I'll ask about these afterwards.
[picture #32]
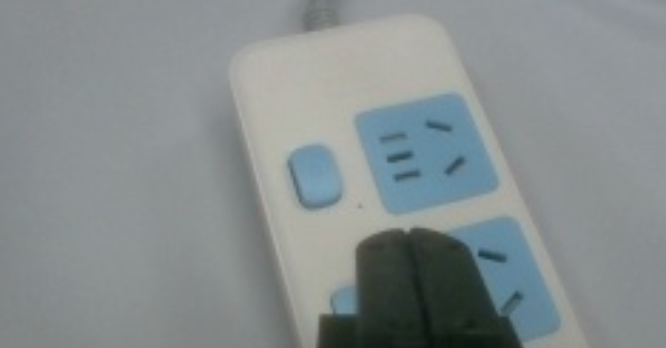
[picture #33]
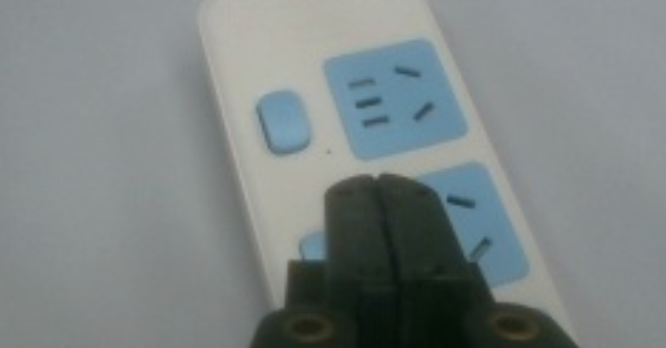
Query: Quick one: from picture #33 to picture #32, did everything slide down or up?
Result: Down.
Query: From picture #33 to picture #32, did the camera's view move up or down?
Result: Up.
